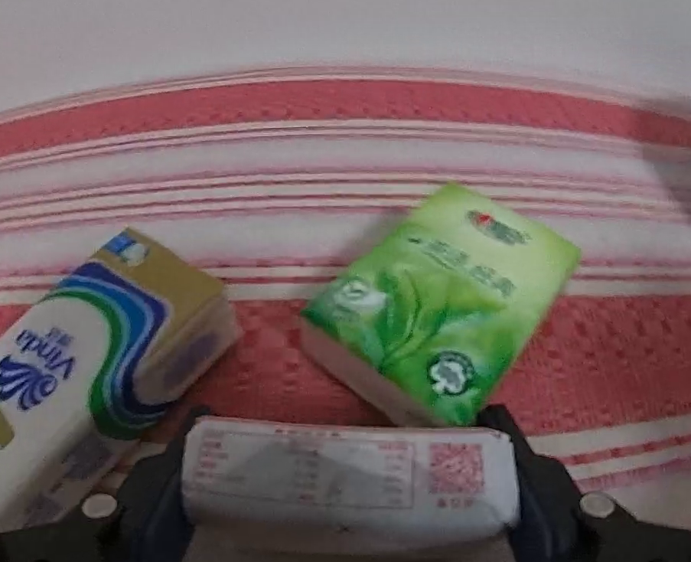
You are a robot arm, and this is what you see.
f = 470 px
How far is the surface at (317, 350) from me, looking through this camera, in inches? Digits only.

5.4

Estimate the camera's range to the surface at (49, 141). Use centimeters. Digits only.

24.2

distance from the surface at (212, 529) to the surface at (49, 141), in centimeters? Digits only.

26.1

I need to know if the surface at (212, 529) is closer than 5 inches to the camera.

Yes.

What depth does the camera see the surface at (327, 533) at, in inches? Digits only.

3.4

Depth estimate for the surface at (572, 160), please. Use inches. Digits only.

8.9

